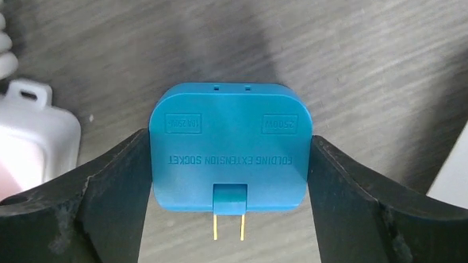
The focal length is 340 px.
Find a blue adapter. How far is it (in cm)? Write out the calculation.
Position in the image: (230, 129)
Opposite edges: (152, 160), (308, 162)
Span in the image = √((308 - 152)² + (162 - 160)²) = 156 px
Physical span ≈ 6.2 cm
Depth = focal length · physical span / span in the image = 340 · 6.2 / 156 = 13.5 cm
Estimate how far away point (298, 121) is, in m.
0.13
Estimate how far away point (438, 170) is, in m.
0.17
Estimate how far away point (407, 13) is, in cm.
14.2
